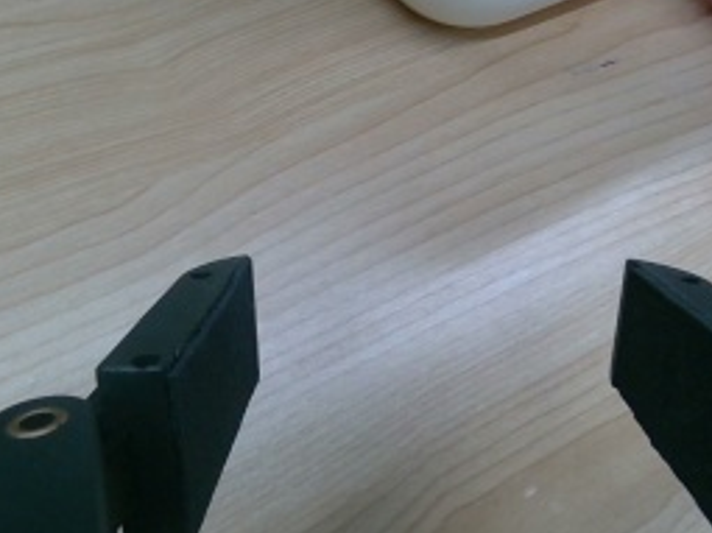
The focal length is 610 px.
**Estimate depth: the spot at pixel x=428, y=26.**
213mm

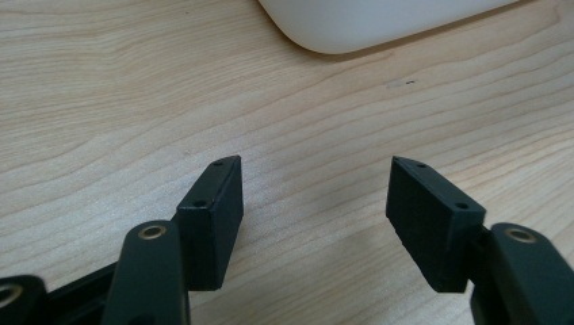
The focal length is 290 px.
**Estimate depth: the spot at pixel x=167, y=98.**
135mm

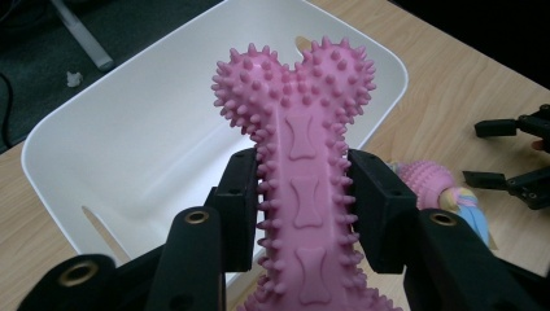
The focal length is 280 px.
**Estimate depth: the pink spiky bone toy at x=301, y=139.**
89mm

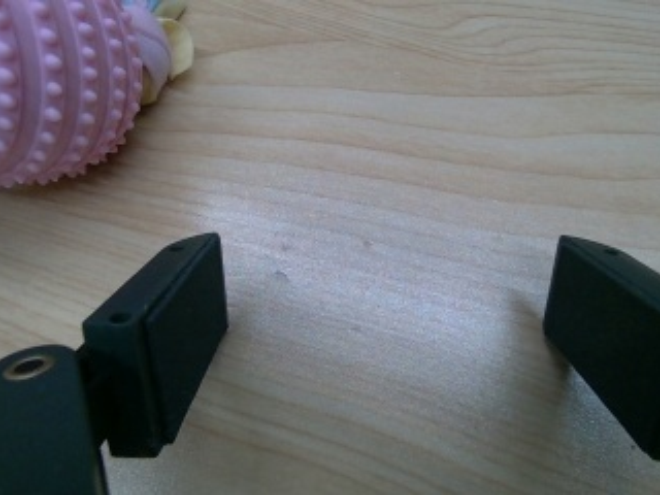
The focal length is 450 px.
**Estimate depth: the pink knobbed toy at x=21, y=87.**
88mm

